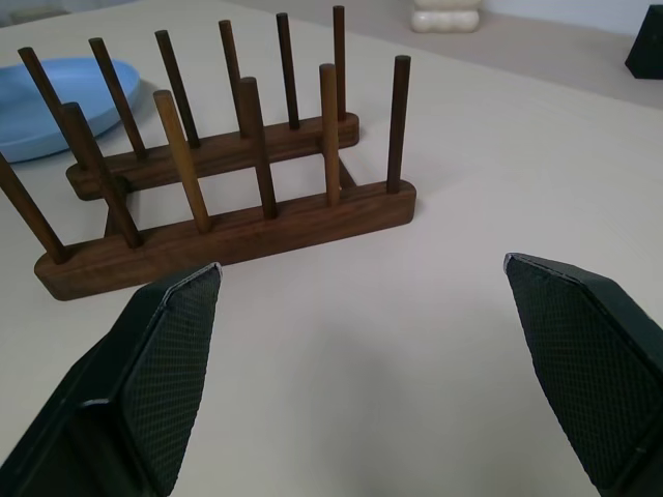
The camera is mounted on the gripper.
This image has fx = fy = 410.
What's the range from the camera to pixel (x=127, y=121), in cm? Use a full sentence.
Pixel (x=127, y=121) has a depth from the camera of 26.6 centimeters.
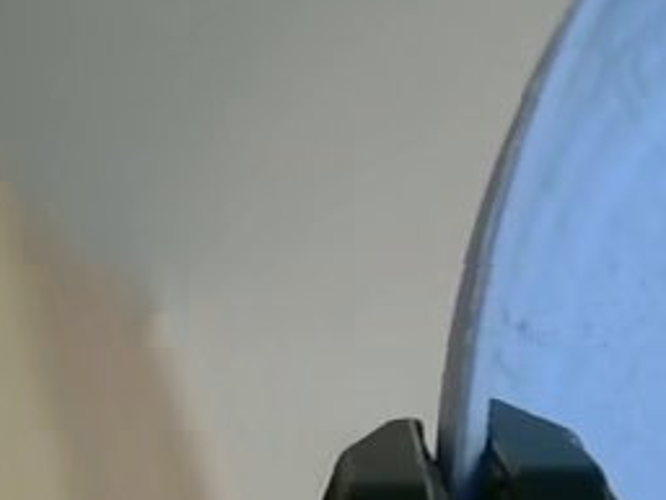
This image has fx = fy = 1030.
What's the range from the camera to pixel (x=599, y=229), in cm? Use a full sentence.
Pixel (x=599, y=229) has a depth from the camera of 12.0 centimeters.
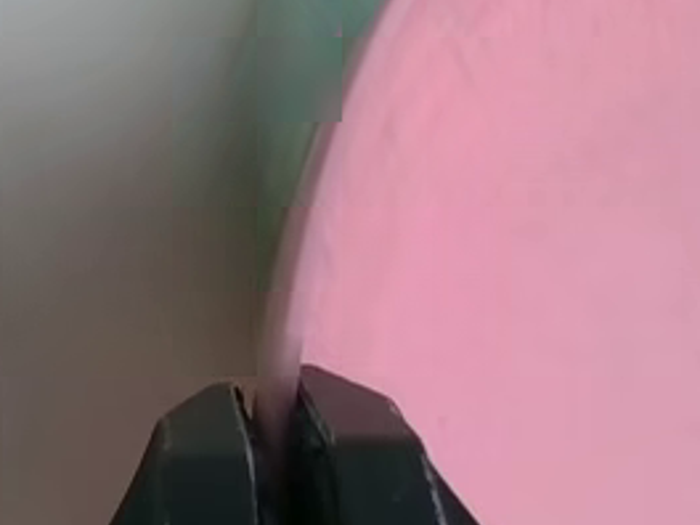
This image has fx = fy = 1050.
What's the range from the camera to pixel (x=571, y=372), in cm? Use a full sentence.
Pixel (x=571, y=372) has a depth from the camera of 13.9 centimeters.
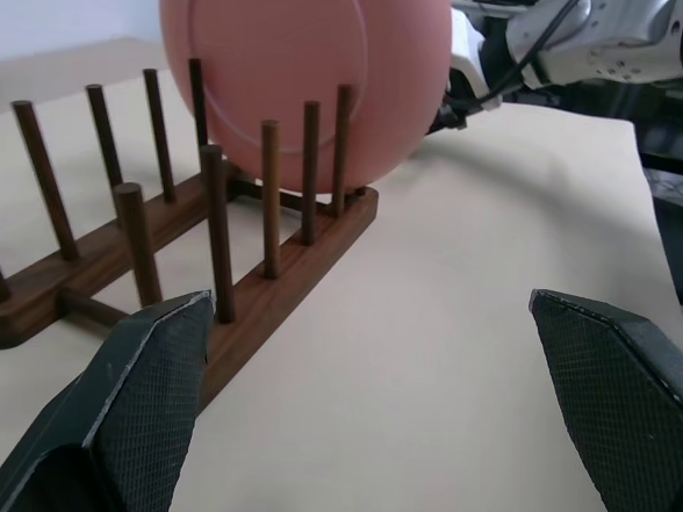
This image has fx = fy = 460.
What's the range from the camera to pixel (x=579, y=186), in cm? Use a full sentence.
Pixel (x=579, y=186) has a depth from the camera of 39.5 centimeters.
